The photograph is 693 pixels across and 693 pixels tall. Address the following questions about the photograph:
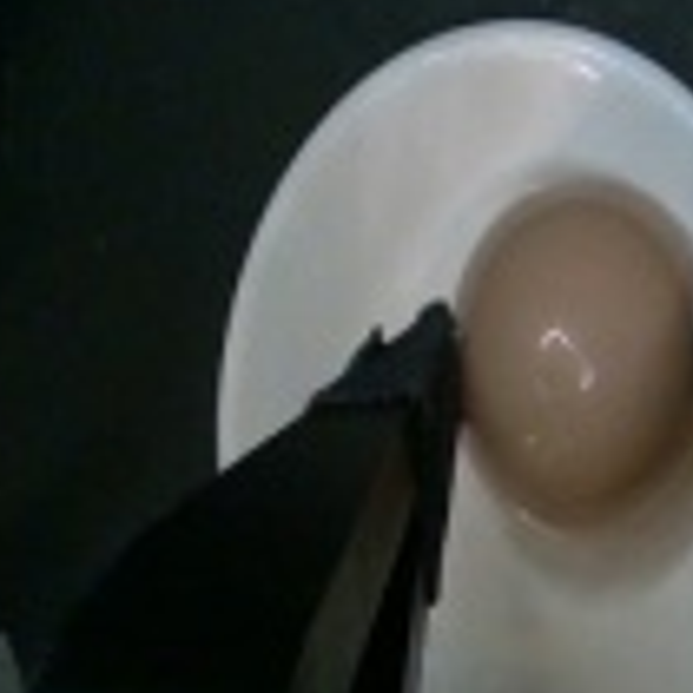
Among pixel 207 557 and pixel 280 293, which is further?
pixel 280 293

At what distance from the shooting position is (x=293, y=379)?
7.02 inches

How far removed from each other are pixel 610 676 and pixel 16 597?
11.1cm

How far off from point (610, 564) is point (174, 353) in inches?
3.33

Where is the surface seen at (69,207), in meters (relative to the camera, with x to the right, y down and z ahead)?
(-0.052, -0.020, 0.208)

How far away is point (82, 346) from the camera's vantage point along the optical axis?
206mm

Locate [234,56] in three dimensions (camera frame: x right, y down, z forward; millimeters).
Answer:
(-20, -41, 197)

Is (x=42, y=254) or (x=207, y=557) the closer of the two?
(x=207, y=557)

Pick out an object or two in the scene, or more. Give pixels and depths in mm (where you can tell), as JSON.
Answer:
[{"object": "small plate", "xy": [465, 636], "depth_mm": 170}, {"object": "eggshell", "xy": [584, 326]}]

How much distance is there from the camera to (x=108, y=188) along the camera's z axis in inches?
8.08

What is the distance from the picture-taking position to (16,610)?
0.682 feet

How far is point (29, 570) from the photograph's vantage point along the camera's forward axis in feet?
0.680

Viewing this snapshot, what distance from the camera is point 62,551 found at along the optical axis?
0.205 metres

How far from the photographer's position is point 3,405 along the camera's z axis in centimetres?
21.1

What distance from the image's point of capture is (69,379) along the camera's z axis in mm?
206

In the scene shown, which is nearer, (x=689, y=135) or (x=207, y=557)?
(x=207, y=557)

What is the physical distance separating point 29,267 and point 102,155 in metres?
0.021
